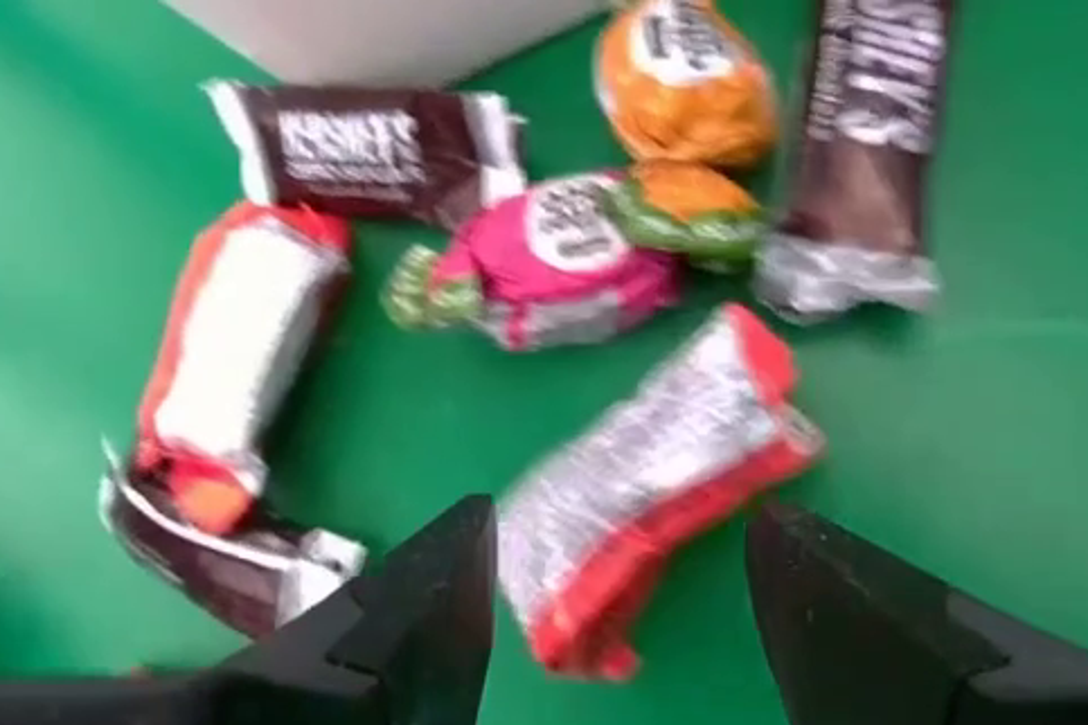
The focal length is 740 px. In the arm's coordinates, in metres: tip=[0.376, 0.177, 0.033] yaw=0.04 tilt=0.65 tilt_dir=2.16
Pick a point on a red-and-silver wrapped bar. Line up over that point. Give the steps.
Red-and-silver wrapped bar: at (654, 482)
Spot straight below the gripper: (634, 531)
Error right in the picture ≈ 0.003 m
Error up in the picture ≈ 0.007 m
Picture right, in the arm's axes = (cos(yaw), sin(yaw)) = (cos(0.04), sin(0.04)) = (0.999, 0.040)
Picture up, in the arm's axes = (-sin(yaw), cos(yaw)) = (-0.040, 0.999)
Move = error right * picture right + error up * picture up = 0.003 * (0.999, 0.040) + 0.007 * (-0.040, 0.999) = (0.003, 0.007) m
Target = tip + move = (0.376, 0.177) + (0.003, 0.007) = (0.379, 0.184) m
Length of the move = sqrt(0.003^2 + 0.007^2) = 0.008 m
Lined up before moving (within 0.02 m)? 0.008 < 0.02, so yes
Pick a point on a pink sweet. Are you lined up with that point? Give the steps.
Pink sweet: at (544, 260)
Spot straight below the gripper: (634, 531)
Error right in the picture ≈ -0.018 m
Error up in the picture ≈ 0.049 m
Picture right, in the arm's axes = (cos(yaw), sin(yaw)) = (cos(0.04), sin(0.04)) = (0.999, 0.040)
Picture up, in the arm's axes = (-sin(yaw), cos(yaw)) = (-0.040, 0.999)
Move = error right * picture right + error up * picture up = -0.018 * (0.999, 0.040) + 0.049 * (-0.040, 0.999) = (-0.020, 0.048) m
Target = tip + move = (0.376, 0.177) + (-0.020, 0.048) = (0.356, 0.225) m
Length of the move = sqrt((-0.020)^2 + 0.048^2) = 0.052 m
Lined up (within 0.02 m)? 0.052 >= 0.02, so no
